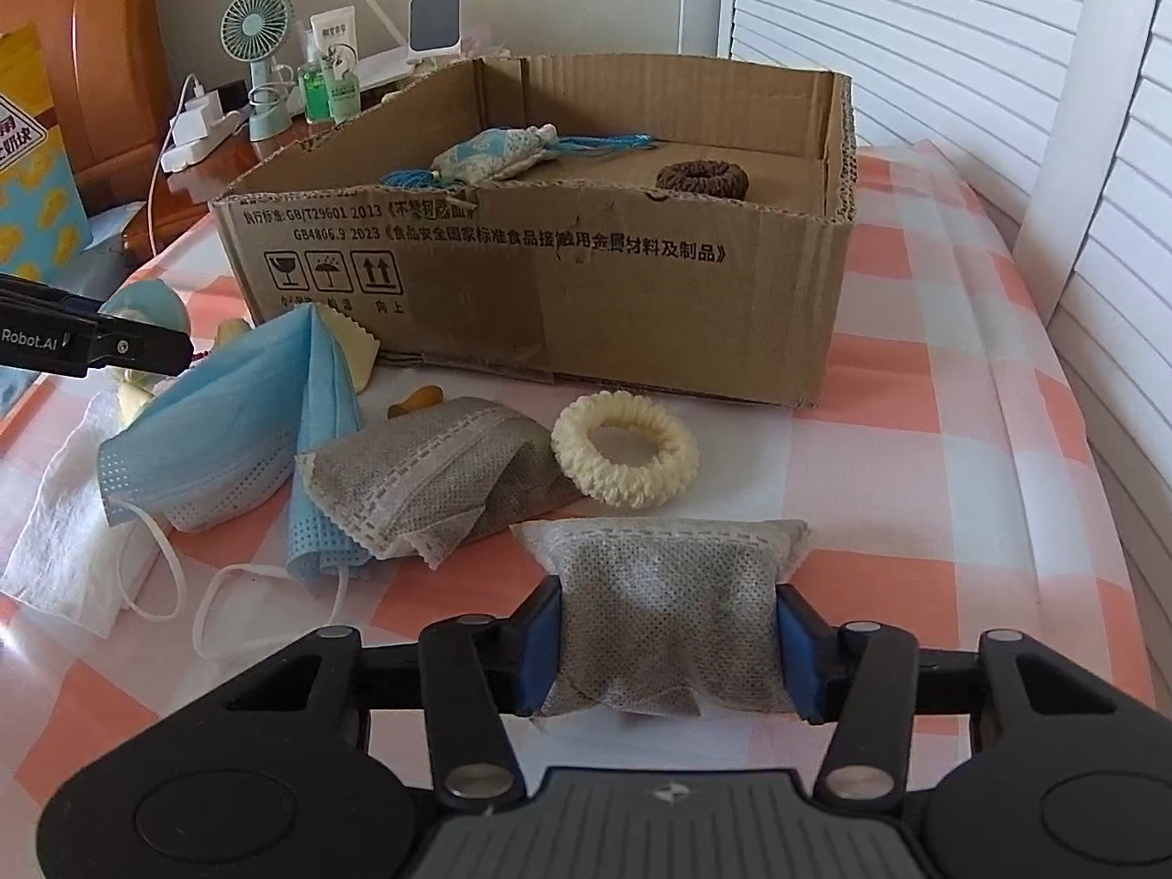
[request] How wide is the cream scrunchie at (623, 486) where the fingers would close on it? (in cm)
[reply] 4
[request] closer to camera: the small green fan at (257, 16) or the cardboard box at (585, 271)?
[reply] cardboard box
[request] How distant is the cardboard box at (585, 271) from the small green fan at (257, 16)? (in cm)
[reply] 79
